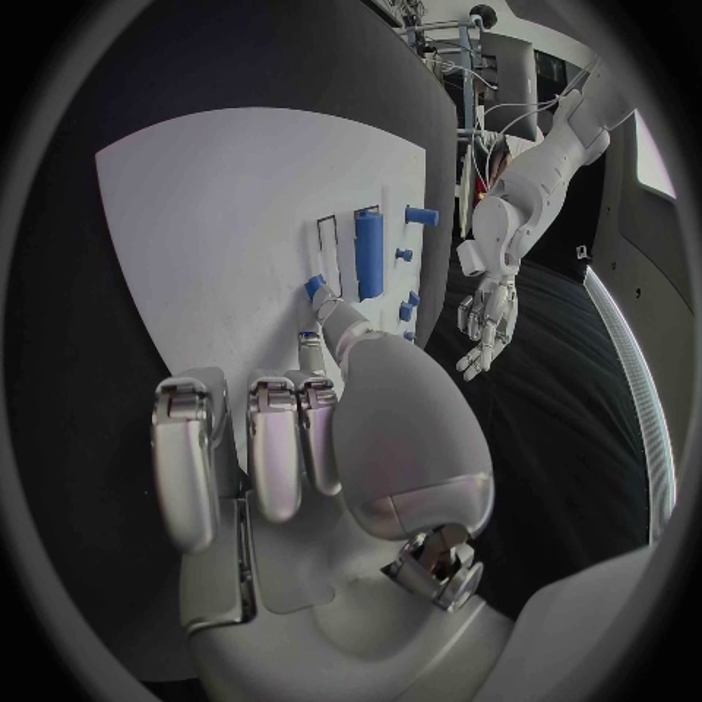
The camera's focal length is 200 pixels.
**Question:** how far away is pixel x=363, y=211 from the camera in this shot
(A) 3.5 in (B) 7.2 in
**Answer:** (B)

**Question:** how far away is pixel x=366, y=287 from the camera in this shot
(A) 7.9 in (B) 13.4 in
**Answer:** (A)

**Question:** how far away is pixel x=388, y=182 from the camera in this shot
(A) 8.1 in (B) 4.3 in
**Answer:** (A)

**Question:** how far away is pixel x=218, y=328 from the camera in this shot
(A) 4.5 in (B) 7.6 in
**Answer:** (A)

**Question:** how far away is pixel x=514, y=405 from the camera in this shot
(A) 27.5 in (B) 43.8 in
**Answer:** (A)

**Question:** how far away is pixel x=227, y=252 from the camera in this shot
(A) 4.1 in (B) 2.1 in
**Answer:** (A)

